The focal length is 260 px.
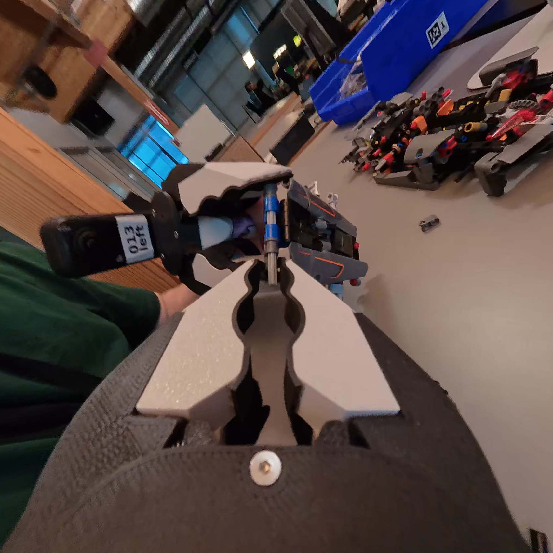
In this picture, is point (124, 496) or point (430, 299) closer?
point (124, 496)

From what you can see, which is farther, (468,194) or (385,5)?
(385,5)

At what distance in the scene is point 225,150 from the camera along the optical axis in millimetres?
742

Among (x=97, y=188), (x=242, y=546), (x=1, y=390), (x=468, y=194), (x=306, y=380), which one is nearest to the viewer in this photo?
(x=242, y=546)

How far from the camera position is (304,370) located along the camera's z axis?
73mm

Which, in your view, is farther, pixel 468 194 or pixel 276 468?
pixel 468 194

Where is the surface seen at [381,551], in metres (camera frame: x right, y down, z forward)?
(0.016, 0.042, 0.039)

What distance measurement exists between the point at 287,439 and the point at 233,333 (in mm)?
166

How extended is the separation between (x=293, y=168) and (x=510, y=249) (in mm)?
592

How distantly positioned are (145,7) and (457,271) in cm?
523.9

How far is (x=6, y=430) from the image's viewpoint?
0.585ft

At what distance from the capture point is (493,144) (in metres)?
0.217

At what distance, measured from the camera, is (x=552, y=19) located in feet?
1.014

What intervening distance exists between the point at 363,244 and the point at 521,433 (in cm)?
20.6

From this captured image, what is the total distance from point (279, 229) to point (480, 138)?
22.7 centimetres

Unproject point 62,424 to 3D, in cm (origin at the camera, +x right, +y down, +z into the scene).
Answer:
(-17.4, 12.1, 20.4)

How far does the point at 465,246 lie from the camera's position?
20.7 cm

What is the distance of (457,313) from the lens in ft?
0.586

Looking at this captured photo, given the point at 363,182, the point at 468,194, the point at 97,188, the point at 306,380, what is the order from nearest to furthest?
the point at 306,380 → the point at 468,194 → the point at 363,182 → the point at 97,188

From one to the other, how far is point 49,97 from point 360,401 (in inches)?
233.67

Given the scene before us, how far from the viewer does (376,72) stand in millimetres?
460

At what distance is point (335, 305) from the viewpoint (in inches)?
3.89

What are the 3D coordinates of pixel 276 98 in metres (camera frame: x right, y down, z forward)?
(-0.008, -3.387, 5.136)
